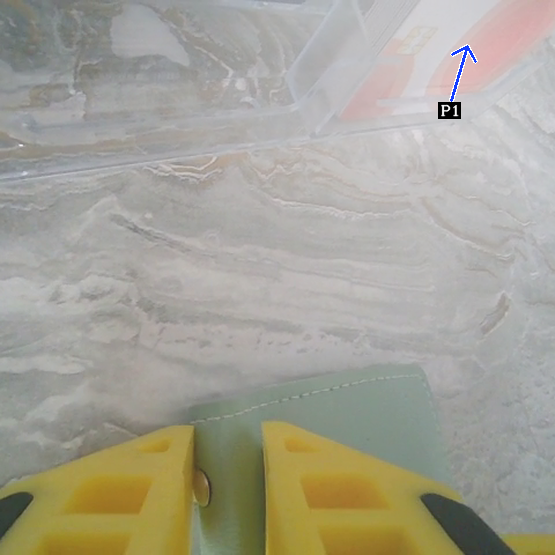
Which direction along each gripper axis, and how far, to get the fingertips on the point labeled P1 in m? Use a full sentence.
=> Using the gripper's own axes, the move from the fingertips to the point labeled P1 is 0.075 metres right, 0.076 metres up and 0.088 metres forward.
